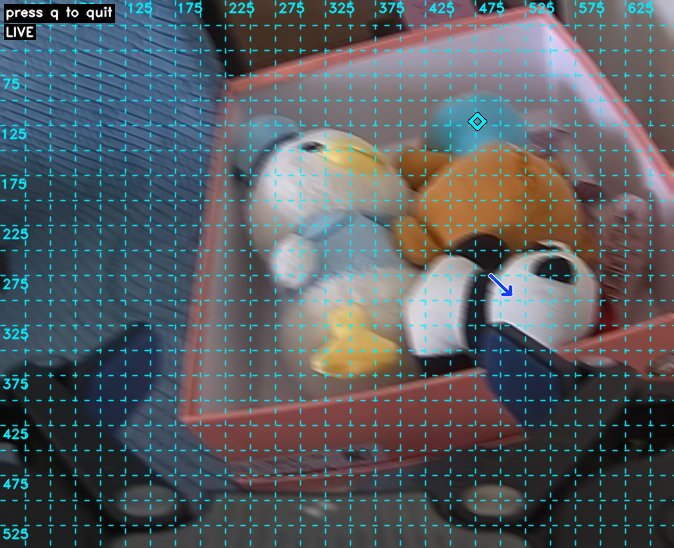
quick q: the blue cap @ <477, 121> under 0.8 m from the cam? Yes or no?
Yes
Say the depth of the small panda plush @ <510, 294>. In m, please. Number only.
0.273
